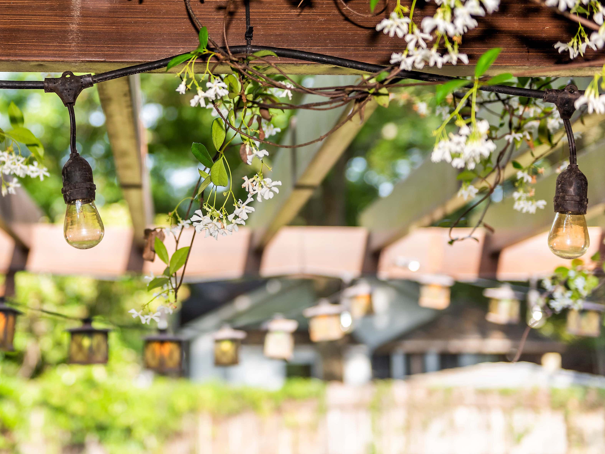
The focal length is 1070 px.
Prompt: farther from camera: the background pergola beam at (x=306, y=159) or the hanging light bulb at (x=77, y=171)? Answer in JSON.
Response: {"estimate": "background pergola beam"}

